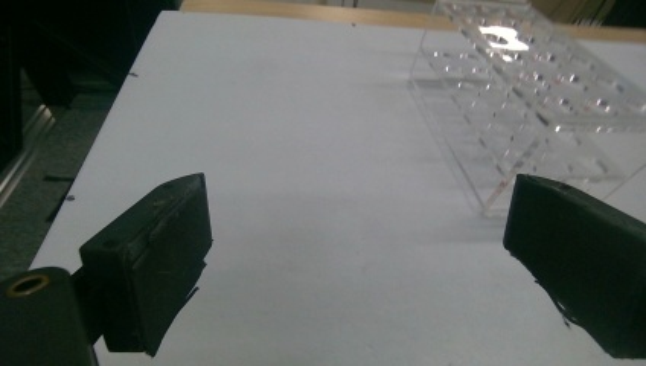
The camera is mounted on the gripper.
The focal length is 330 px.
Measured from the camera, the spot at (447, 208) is 0.202 m away.
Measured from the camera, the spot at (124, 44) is 1.083 m away.
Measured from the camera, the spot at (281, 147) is 0.222 m away.
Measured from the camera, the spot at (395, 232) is 0.186 m away.
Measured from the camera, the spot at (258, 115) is 0.241 m away.
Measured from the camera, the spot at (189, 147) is 0.212 m away.
